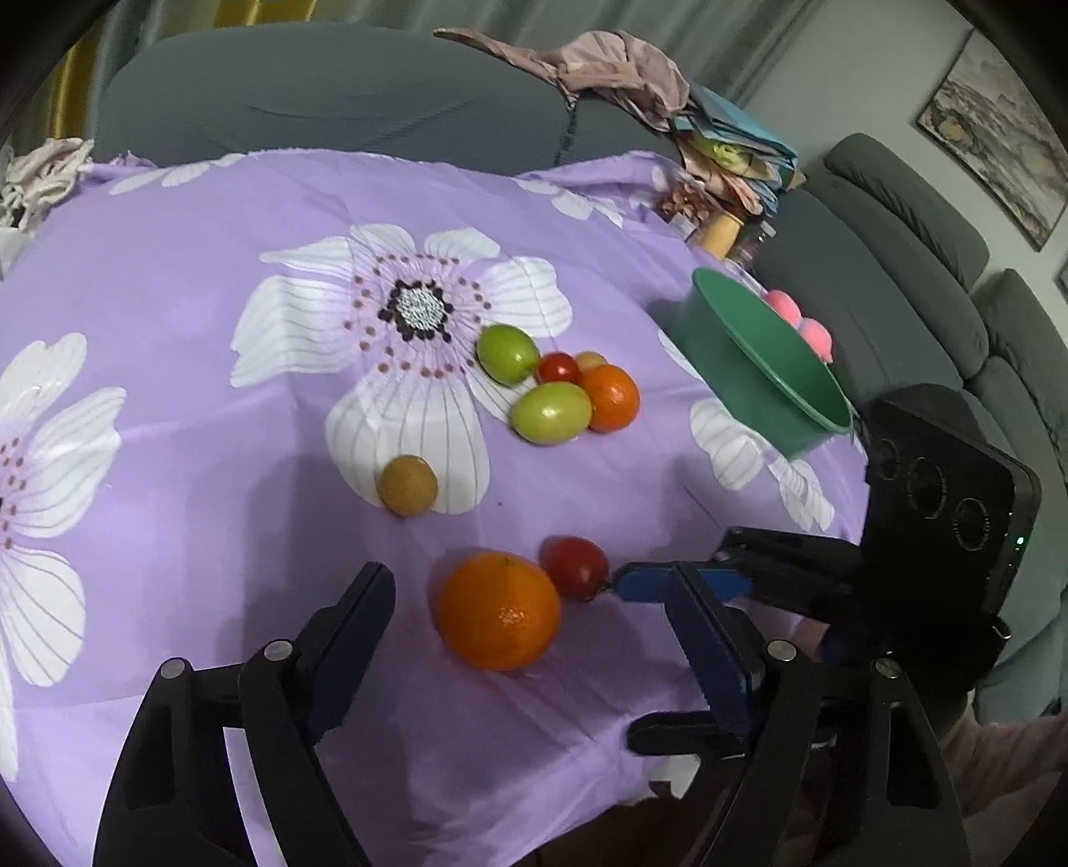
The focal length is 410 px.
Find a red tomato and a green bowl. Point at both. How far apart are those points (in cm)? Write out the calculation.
Red tomato: pixel (573, 561), depth ≈ 17.6 cm
Green bowl: pixel (758, 365), depth ≈ 25.3 cm
Difference across the image ≈ 17.9 cm
Depth difference = 25.3 - 17.6 = 7.7 cm
Straight-line distance = √(difference across the image² + depth difference²) = √(17.9² + 7.7²) = 19.5 cm
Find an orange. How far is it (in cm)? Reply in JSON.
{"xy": [498, 606], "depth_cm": 13.0}
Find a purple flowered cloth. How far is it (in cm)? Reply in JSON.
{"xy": [224, 341], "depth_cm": 16.8}
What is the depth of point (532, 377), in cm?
26.5
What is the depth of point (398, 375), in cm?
21.5
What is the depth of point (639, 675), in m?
0.15
